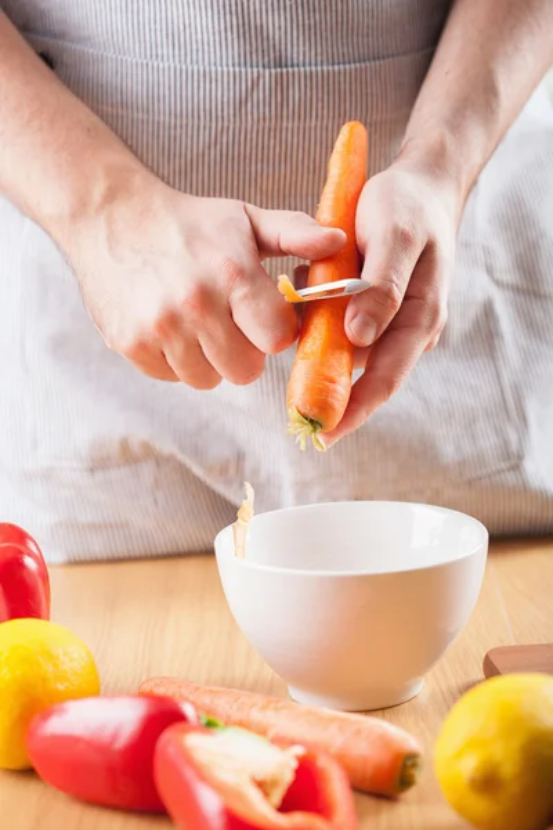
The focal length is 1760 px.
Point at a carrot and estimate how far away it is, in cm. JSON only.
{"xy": [328, 316], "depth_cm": 99.1}
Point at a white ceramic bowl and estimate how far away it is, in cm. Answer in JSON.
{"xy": [354, 596], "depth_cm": 91.5}
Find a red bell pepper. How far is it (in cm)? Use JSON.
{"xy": [249, 783], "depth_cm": 79.4}
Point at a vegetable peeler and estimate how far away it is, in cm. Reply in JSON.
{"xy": [321, 289], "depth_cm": 96.0}
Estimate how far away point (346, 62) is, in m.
1.23
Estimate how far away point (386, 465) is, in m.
1.28
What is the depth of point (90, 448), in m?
1.28
